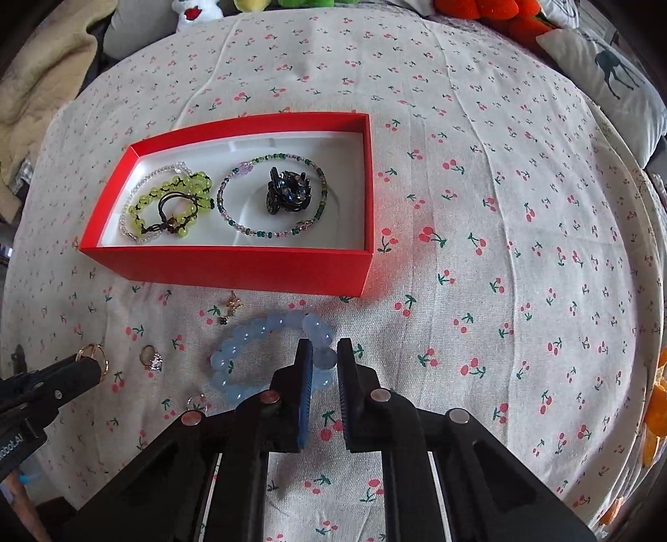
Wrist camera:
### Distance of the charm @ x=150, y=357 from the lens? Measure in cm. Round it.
~14 centimeters

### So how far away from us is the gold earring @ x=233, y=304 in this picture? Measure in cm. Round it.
~15 centimeters

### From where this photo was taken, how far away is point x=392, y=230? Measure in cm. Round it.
~16 centimeters

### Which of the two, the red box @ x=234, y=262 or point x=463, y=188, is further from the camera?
Point x=463, y=188

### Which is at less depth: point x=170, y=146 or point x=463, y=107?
Point x=170, y=146

